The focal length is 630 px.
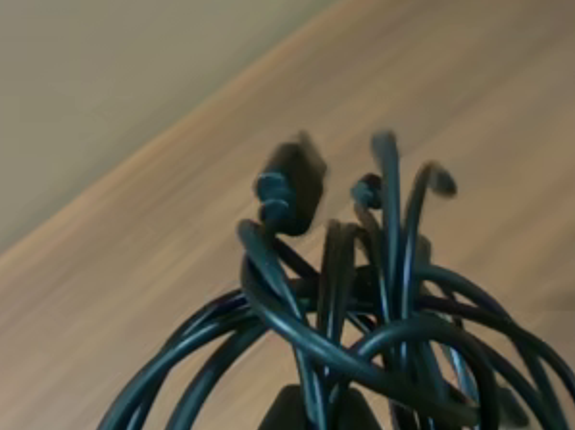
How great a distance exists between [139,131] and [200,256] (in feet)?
0.62

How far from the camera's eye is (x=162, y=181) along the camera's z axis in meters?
0.55

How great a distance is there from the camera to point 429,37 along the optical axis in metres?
0.51

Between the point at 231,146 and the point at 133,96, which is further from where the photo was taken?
the point at 133,96

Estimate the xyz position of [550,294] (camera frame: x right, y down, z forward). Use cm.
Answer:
(13.9, 4.2, 32.1)

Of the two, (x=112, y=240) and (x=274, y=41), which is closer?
(x=112, y=240)

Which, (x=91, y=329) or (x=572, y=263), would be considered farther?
(x=91, y=329)

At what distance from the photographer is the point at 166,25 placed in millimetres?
564

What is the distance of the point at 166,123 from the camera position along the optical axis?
60.5cm

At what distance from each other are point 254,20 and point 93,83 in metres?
0.16

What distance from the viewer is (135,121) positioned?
59.3cm

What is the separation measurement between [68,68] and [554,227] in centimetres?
41.4

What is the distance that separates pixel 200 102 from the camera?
0.60m

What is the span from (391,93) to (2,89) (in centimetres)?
31.8

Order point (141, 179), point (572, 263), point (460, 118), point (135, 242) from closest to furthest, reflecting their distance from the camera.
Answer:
1. point (572, 263)
2. point (460, 118)
3. point (135, 242)
4. point (141, 179)

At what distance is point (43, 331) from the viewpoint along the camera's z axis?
49.3cm

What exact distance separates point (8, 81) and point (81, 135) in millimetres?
77

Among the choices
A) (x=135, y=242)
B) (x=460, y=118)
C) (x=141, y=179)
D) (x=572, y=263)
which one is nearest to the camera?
(x=572, y=263)

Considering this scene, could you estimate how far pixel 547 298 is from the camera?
12.62 inches

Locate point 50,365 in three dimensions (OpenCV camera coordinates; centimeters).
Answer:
(-17.0, 10.9, 46.4)

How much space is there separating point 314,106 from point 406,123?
9.4 cm

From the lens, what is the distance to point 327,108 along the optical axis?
50.8 cm

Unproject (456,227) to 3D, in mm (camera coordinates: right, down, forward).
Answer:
(104, 7, 375)
